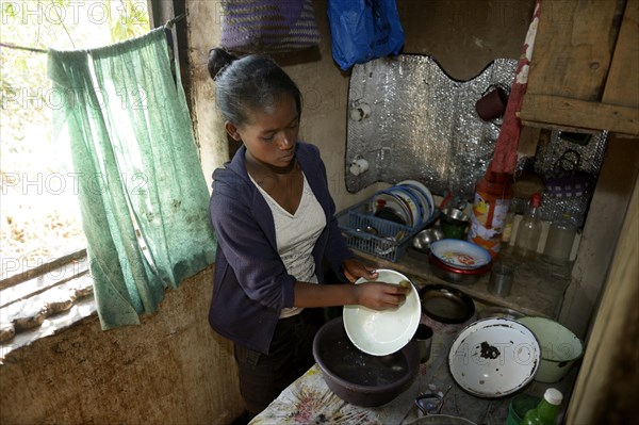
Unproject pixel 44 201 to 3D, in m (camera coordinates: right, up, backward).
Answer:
(-1.07, 0.04, -1.64)

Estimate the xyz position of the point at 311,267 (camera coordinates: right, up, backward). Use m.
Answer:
(-0.03, -0.23, -1.71)

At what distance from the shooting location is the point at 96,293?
5.28ft

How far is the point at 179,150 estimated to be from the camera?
5.76 feet

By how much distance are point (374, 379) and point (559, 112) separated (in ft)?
3.43

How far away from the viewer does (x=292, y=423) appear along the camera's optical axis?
1.32 m

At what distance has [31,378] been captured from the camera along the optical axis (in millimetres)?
1528

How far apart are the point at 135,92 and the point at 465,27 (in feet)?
6.08

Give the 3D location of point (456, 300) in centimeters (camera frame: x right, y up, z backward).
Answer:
(66, -42, -202)

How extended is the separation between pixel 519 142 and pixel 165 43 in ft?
4.45

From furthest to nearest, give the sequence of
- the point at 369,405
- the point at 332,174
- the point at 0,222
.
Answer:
the point at 332,174 > the point at 0,222 > the point at 369,405

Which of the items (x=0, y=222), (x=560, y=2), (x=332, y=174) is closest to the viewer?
(x=560, y=2)

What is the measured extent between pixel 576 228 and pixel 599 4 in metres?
2.04

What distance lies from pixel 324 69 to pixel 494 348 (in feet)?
5.57

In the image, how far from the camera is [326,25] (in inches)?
90.4

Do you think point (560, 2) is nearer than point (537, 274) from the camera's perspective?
Yes

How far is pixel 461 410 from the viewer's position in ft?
4.62

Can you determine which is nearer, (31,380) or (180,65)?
(31,380)

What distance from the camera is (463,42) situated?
96.8 inches

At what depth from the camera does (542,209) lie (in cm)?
247

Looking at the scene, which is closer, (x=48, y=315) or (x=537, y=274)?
(x=48, y=315)

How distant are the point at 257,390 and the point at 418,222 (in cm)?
139

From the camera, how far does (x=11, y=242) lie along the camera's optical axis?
1.63m
